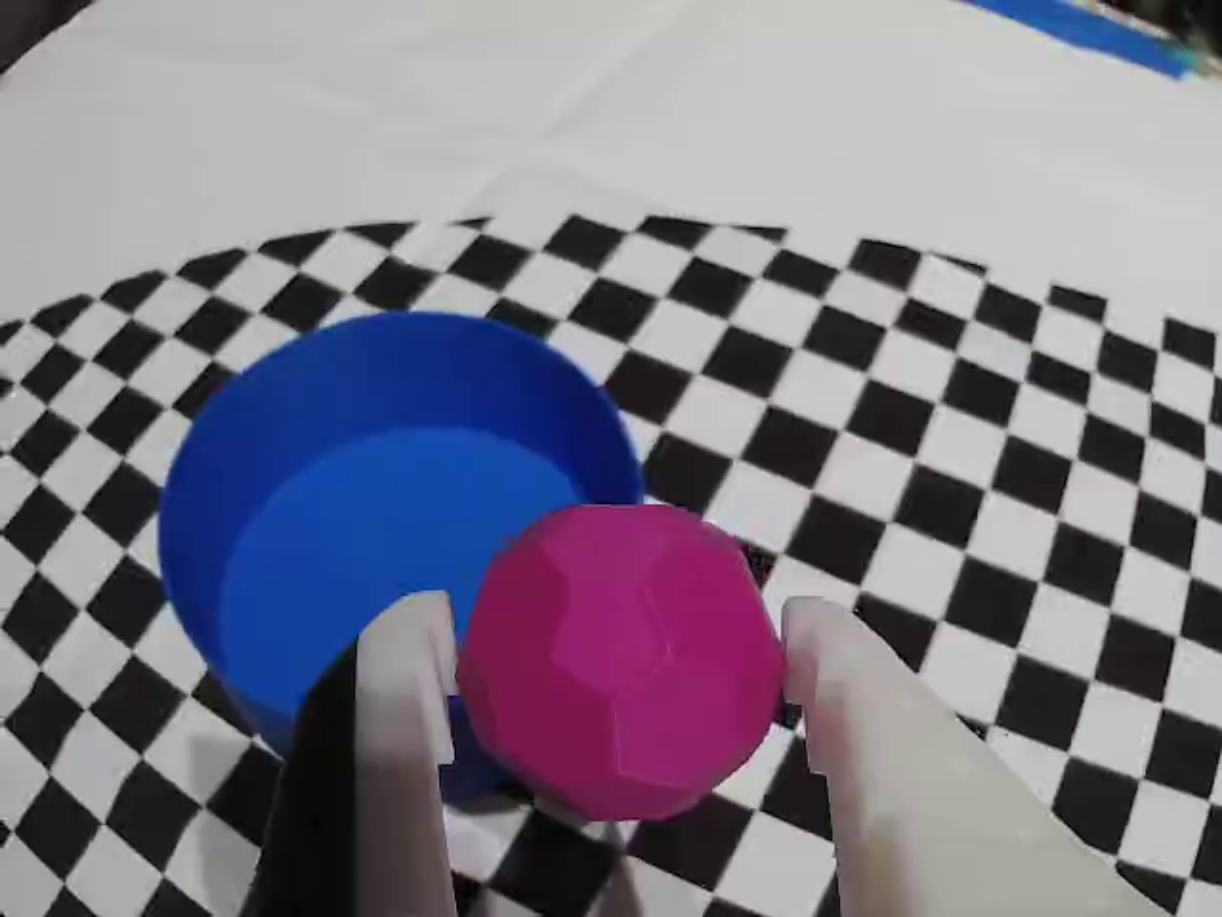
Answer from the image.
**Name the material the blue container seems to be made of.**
Plastic

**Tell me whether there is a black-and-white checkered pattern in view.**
Yes, there is.

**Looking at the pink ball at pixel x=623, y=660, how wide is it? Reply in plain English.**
roughly 3.8 cm

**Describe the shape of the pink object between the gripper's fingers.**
It is roughly ball-shaped with flat, angular faces.

